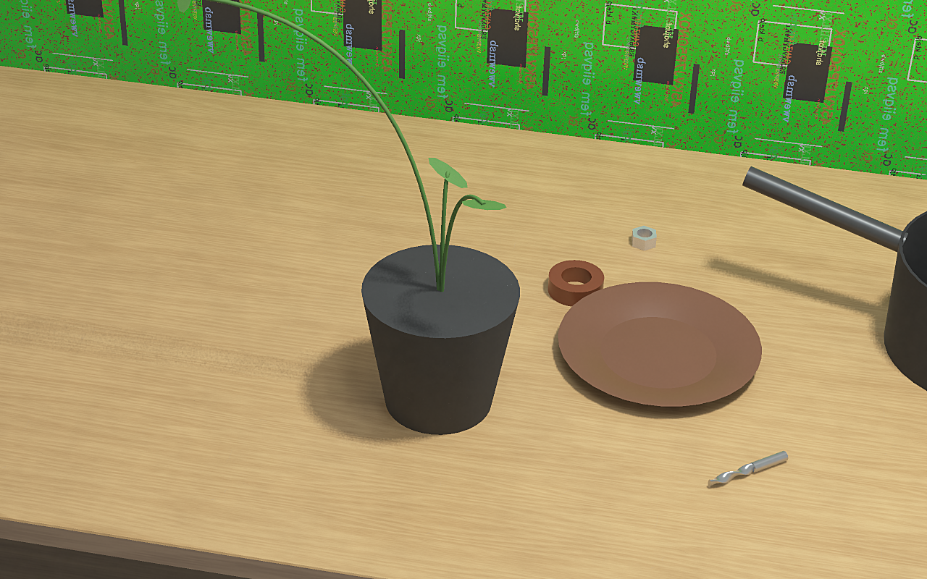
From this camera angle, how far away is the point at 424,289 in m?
1.716

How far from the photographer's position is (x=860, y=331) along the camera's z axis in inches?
74.94

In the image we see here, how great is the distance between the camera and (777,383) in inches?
72.06

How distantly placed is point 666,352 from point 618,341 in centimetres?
5.0

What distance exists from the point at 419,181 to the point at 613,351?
0.326 metres

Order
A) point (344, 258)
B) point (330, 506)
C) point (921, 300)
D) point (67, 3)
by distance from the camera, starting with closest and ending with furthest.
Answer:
point (330, 506), point (921, 300), point (344, 258), point (67, 3)

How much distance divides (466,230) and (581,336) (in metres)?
0.235

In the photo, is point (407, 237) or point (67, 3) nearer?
point (407, 237)

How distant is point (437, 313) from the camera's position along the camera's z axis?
66.40 inches

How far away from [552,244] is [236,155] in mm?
401

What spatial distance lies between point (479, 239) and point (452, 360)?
362mm

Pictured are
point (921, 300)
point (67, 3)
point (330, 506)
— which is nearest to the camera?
point (330, 506)

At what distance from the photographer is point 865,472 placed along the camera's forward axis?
1.726m

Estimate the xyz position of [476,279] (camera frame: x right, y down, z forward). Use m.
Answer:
(0.012, -0.010, 1.732)

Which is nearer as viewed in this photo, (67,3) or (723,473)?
(723,473)

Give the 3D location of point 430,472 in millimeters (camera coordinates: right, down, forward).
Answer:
(-31, 171, 1710)

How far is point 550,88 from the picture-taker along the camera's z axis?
228.9cm

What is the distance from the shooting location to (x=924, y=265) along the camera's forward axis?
75.59 inches

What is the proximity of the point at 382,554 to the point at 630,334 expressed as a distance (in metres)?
0.403

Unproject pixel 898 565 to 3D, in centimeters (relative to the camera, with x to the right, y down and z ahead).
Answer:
(38.5, 24.5, 162.6)

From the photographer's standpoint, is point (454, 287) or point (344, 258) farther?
point (344, 258)

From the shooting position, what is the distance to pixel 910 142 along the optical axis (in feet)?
7.335

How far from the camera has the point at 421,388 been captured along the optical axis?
1709 millimetres
